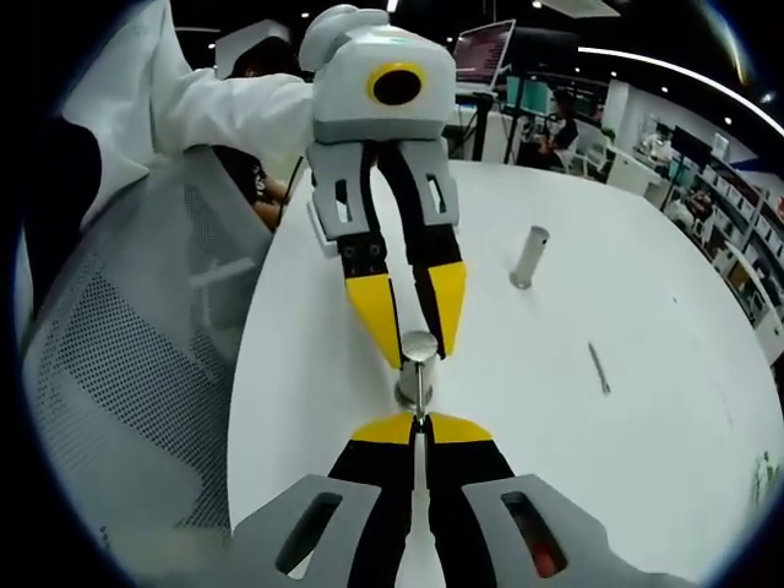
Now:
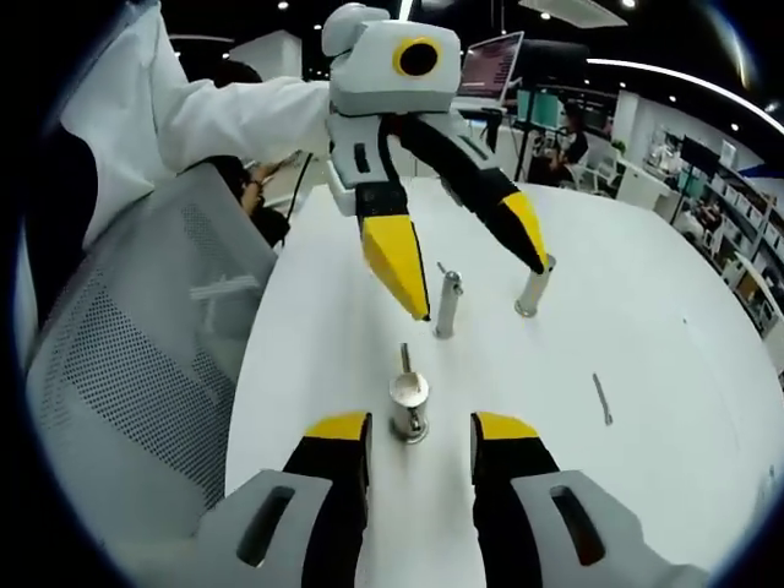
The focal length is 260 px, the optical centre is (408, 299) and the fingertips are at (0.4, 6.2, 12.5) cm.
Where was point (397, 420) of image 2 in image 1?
[401, 385]
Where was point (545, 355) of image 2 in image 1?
[541, 325]
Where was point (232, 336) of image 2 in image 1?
[229, 322]
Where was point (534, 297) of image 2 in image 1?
[529, 269]
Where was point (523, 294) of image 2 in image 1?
[518, 267]
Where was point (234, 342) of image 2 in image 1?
[231, 327]
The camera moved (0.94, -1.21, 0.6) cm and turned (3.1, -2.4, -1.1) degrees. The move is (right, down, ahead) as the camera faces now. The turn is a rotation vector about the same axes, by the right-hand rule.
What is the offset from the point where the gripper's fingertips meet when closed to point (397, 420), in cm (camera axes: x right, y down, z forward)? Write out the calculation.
Match in image 1: (401, 385)
Lens distortion: too large to triangulate
Depth: about 14.4 cm
Right of the camera: about -0.6 cm
Down from the camera: about 7.3 cm
Offset = (right, down, depth) - fingertips = (-0.6, 7.3, 14.4) - (0.4, 6.2, 12.5) = (-1.0, 1.1, 1.9) cm
Between the fingers? no
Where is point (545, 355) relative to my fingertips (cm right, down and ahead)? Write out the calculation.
Match in image 1: (541, 325)
Lens distortion: too large to triangulate
Depth: about 20.9 cm
Right of the camera: about 12.5 cm
Down from the camera: about 5.1 cm
Offset = (right, down, depth) - fingertips = (12.5, 5.1, 20.9) - (0.4, 6.2, 12.5) = (12.1, -1.1, 8.4) cm
Between the fingers? no
